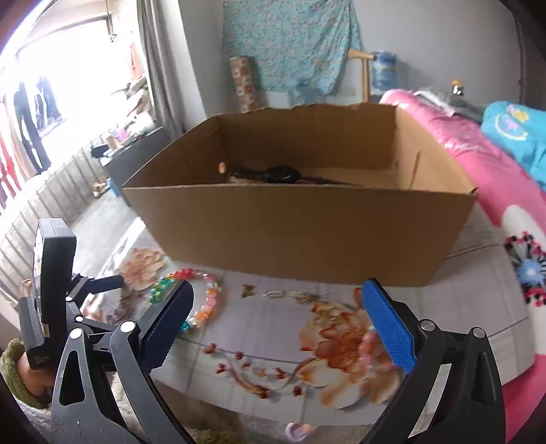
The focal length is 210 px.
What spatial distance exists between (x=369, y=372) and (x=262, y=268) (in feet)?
0.392

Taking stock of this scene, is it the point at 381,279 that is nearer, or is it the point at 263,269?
the point at 381,279

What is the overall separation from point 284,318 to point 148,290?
149 millimetres

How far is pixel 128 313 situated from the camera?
0.165m

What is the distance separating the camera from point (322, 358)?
122 millimetres

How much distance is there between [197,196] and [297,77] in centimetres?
205.5

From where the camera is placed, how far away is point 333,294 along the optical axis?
0.518 ft

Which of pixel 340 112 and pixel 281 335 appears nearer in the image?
pixel 281 335

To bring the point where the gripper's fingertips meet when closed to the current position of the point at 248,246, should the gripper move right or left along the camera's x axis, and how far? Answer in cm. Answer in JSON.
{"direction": "left", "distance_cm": 2.5}

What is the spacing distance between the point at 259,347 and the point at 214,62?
2.179 meters

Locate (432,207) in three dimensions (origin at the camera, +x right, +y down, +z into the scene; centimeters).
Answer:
(8.8, -1.0, 9.6)

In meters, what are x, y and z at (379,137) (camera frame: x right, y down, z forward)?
(0.155, -0.134, 0.280)

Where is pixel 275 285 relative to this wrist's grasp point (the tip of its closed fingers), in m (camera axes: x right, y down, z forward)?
(-0.004, 0.016, 0.044)

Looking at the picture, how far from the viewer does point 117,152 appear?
1105 millimetres

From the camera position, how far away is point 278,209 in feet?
0.411

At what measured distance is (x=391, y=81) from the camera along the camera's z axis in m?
1.294

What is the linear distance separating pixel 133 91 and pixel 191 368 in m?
2.339

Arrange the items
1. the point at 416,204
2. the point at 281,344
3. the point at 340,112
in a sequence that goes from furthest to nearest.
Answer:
1. the point at 340,112
2. the point at 281,344
3. the point at 416,204

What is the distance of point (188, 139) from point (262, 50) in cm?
196.9

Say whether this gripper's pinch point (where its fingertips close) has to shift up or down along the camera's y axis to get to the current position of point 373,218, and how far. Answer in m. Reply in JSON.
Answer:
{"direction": "up", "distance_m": 0.040}

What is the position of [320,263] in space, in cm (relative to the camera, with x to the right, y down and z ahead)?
(3.1, 2.9, 15.1)

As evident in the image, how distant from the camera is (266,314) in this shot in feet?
0.509

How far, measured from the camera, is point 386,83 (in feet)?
4.316

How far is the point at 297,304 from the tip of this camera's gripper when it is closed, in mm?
41

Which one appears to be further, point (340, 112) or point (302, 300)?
point (340, 112)

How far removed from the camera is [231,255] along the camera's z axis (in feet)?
0.571

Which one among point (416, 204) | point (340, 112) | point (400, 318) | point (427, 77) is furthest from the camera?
point (427, 77)
